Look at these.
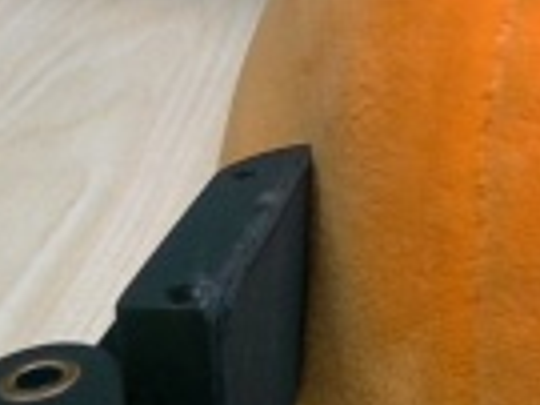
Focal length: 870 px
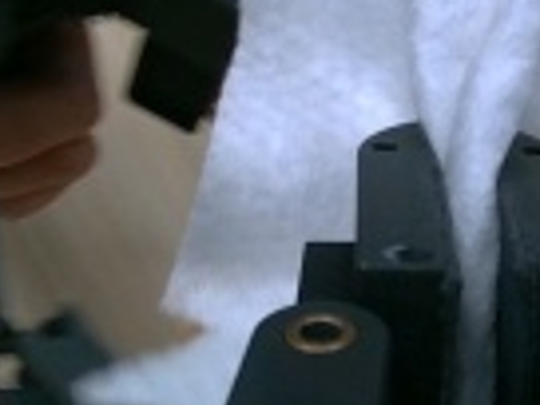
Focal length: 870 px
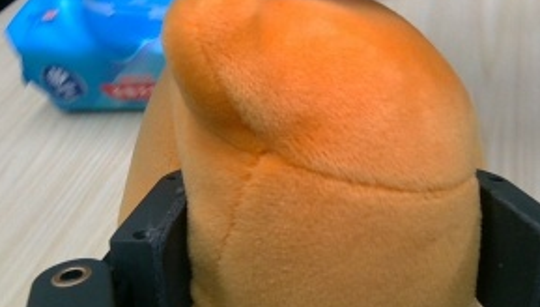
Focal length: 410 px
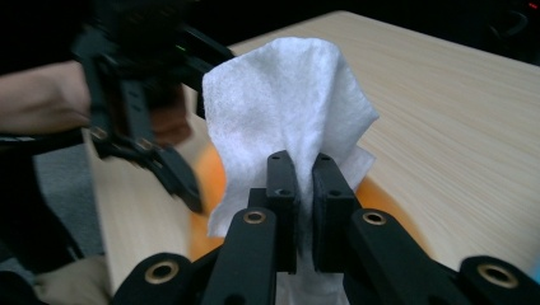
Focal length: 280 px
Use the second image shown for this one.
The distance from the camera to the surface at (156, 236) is 26.9 cm.
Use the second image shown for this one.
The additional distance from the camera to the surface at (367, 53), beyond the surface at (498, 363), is 3.1 cm.
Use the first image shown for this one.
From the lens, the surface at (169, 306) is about 7.0 cm away.
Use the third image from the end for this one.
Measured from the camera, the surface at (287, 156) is 12.1 cm away.
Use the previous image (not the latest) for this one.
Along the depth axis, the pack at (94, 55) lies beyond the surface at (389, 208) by 19.6 cm.
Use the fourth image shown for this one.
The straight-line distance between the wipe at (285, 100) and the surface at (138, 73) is 11.1 cm.
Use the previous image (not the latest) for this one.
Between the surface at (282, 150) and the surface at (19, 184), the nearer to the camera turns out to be the surface at (282, 150).
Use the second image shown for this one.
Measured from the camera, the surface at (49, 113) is 18.1 cm away.
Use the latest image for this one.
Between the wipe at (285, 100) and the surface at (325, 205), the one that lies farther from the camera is the wipe at (285, 100).
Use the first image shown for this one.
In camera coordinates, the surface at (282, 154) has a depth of 9.7 cm.
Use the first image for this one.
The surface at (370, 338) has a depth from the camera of 8.5 cm.
